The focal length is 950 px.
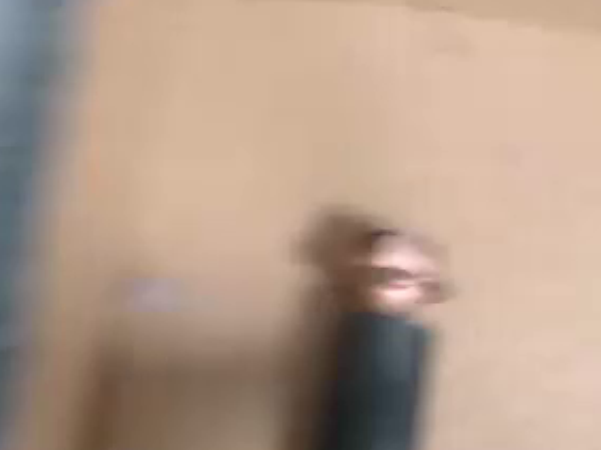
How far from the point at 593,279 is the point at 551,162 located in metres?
0.02

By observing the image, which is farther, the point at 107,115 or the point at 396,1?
the point at 396,1

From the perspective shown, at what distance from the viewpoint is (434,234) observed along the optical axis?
0.18m

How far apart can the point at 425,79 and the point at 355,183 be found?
25 millimetres

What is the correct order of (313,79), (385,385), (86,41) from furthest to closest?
1. (313,79)
2. (385,385)
3. (86,41)

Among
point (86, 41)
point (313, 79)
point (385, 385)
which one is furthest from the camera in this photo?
point (313, 79)

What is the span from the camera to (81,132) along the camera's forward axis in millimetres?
139

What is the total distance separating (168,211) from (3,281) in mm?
34

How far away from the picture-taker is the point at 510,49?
191 mm

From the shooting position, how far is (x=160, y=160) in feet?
0.60

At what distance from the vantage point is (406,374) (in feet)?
0.55

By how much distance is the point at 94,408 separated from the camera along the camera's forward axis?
0.550 ft

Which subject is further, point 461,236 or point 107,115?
point 461,236

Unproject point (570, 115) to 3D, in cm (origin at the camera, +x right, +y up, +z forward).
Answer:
(5.0, 2.0, 18.8)

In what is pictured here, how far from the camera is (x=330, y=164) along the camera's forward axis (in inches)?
7.27

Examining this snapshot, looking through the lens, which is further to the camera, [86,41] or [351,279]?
[351,279]

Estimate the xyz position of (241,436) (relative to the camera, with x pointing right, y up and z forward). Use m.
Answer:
(-0.011, -0.038, 0.171)

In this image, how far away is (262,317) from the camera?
17.7 centimetres

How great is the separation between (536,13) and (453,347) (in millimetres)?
65

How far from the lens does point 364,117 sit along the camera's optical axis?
0.19m

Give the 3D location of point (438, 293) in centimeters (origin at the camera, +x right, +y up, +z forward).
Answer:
(2.5, -1.3, 17.8)

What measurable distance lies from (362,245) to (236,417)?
0.04 meters

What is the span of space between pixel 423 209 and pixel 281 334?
0.117 feet
